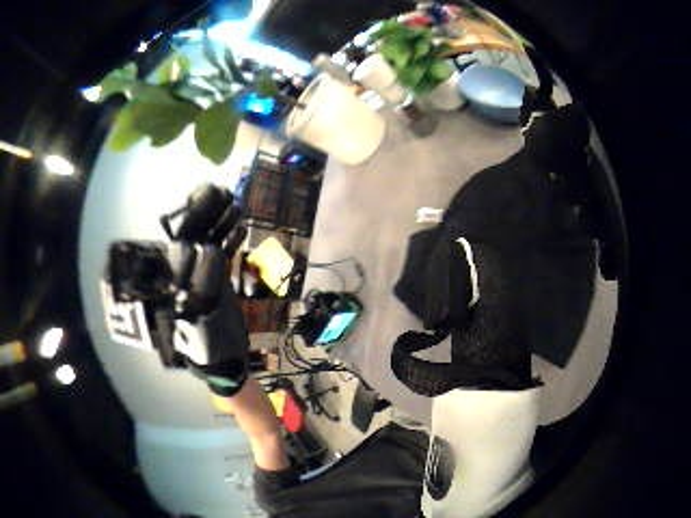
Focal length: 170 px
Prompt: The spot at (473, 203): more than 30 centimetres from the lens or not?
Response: No

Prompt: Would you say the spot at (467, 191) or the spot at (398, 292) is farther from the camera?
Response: The spot at (398, 292)

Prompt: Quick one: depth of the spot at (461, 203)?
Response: Roughly 19.3 centimetres

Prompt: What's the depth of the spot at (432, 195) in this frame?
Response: Roughly 25.1 centimetres

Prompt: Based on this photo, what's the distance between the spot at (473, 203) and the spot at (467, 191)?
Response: Roughly 2.5 centimetres

